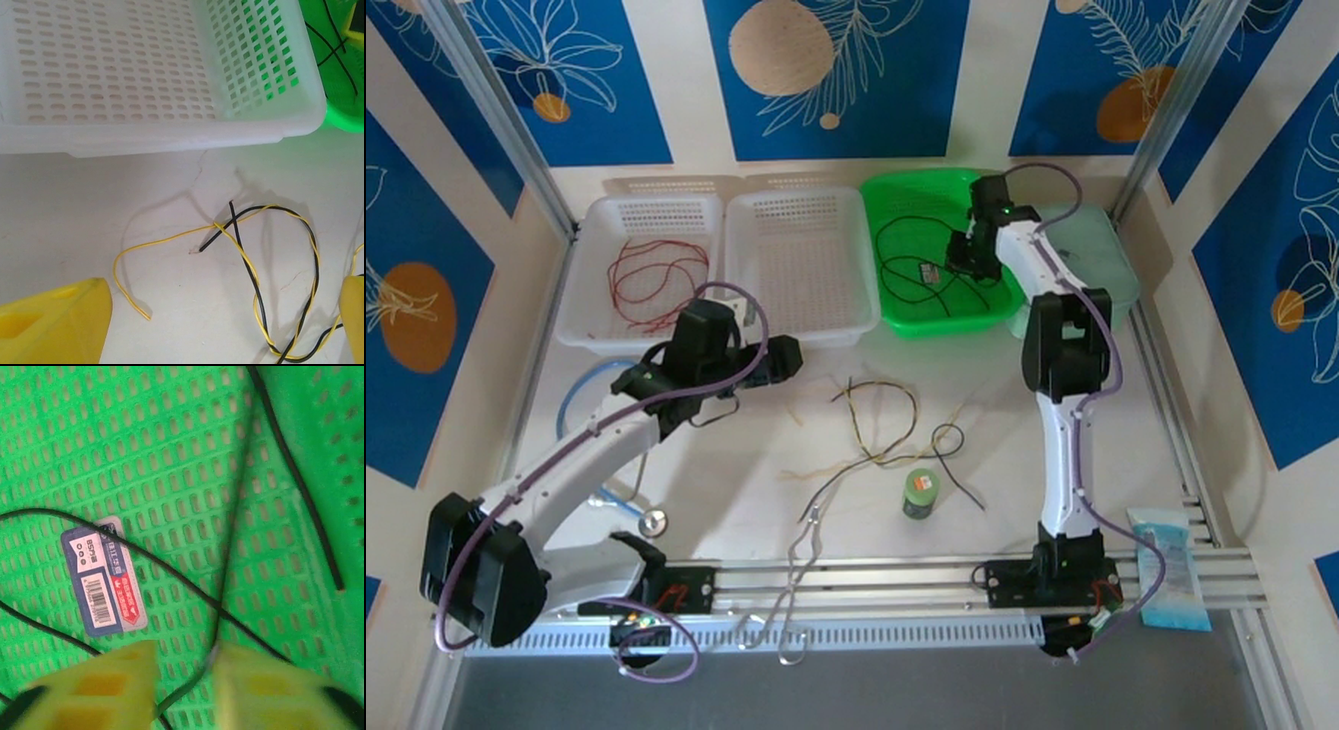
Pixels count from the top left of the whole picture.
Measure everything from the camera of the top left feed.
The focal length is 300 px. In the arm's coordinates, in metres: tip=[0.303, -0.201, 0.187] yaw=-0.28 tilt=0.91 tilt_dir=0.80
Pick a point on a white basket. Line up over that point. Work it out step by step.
White basket: pixel (129, 68)
Where the gripper would land: (115, 286)
Gap right in the image: about -0.007 m (measured parallel to the ground, though from here the point appears right of the landing spot)
Gap up in the image: about 0.192 m
Image right, in the arm's axes = (cos(yaw), sin(yaw)) = (cos(-0.28), sin(-0.28)) = (0.961, -0.276)
Image up, in the arm's axes = (-sin(yaw), cos(yaw)) = (0.276, 0.961)
Move = gap right * image right + gap up * image up = -0.007 * (0.961, -0.276) + 0.192 * (0.276, 0.961) = (0.046, 0.186) m
Target = tip + move = (0.303, -0.201) + (0.046, 0.186) = (0.349, -0.015) m
Length of the move = sqrt(0.046^2 + 0.186^2) = 0.192 m
Lined up already (within 0.02 m)? 0.192 >= 0.02, so no
